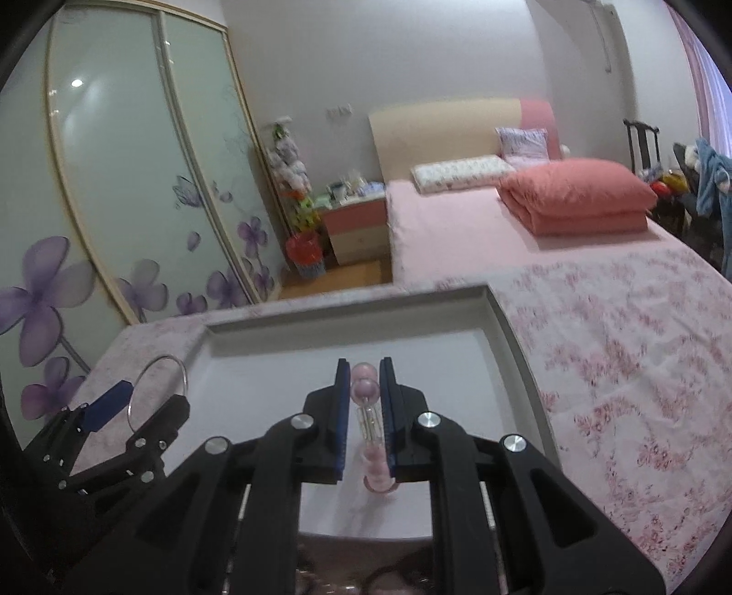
Query: What's the distance from my viewpoint to the surface at (244, 165), in cm?
Result: 171.3 centimetres.
Query: Camera distance of the surface at (253, 468), in cm?
Result: 6.4 centimetres.
Query: Check which of the surface at (186, 262) and the surface at (322, 91) is farther from the camera.
Result: The surface at (322, 91).
Query: Please verify whether the lens is less than 66 centimetres from the surface at (320, 319). True or false?
Result: True.
Query: Depth of the surface at (595, 315) from the viewer, in cm?
Result: 21.7 centimetres.
Query: Depth to the surface at (264, 294), please. (Unit: cm)
Result: 182.2 centimetres.
